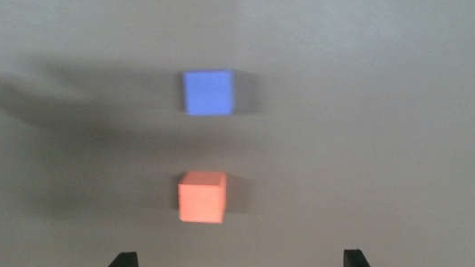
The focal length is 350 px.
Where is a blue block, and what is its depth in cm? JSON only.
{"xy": [209, 88], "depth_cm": 48.4}
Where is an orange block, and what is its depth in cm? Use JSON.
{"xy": [201, 189], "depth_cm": 53.2}
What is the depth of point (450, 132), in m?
0.556
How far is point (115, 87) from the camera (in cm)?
54.9
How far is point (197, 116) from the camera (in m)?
0.558
